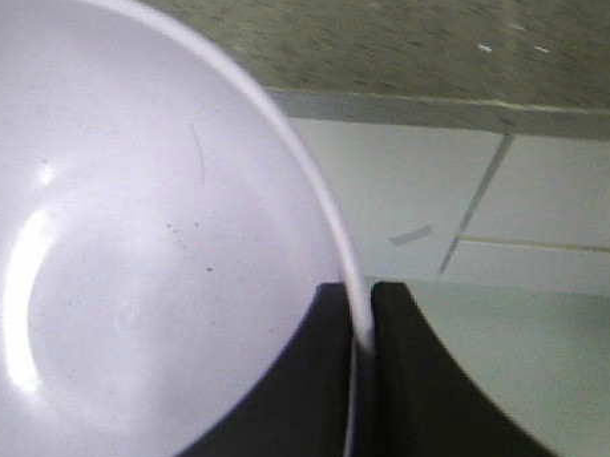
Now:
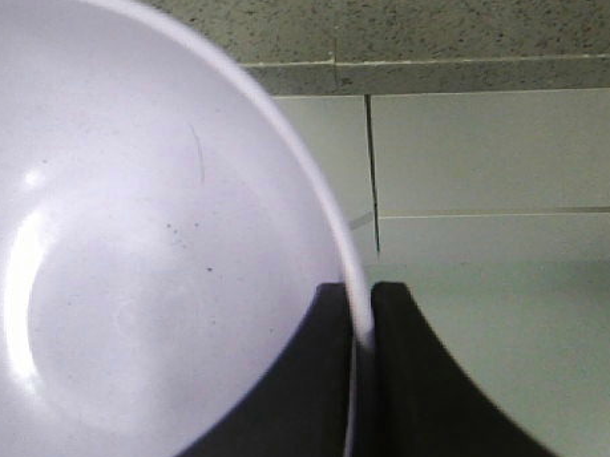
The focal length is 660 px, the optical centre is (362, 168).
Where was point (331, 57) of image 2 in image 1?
[496, 97]
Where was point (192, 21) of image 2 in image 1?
[359, 48]
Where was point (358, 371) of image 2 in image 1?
on the gripper
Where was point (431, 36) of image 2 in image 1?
[607, 87]
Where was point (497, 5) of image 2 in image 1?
out of view
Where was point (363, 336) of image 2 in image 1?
on the gripper
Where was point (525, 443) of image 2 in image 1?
on the gripper
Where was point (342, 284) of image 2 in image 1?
on the gripper
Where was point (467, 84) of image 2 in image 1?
out of view
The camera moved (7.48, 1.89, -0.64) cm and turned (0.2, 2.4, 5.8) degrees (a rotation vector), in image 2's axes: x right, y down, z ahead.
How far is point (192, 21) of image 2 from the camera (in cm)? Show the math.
Match in image 1: (359, 48)
Lens distortion: small
Corrected for the turn = (359, 48) rotated by (-0.2, -2.4, -5.8) degrees = (319, 53)
Shift in x = 319 - 192 = 127 px
Pixels from centre = 319 - 362 = -43 px
Depth = (focal length · move right - pixels from centre · move ahead) / shift = (660 · 7.48 - (-43) · (-0.64)) / 127 = (4936.8 - 27.52) / 127 = 4909.28 / 127 = 38.7 cm
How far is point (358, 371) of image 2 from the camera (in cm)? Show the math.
Match in image 1: it moves with the camera, so can't triangulate
Depth ≈ 10.7 cm
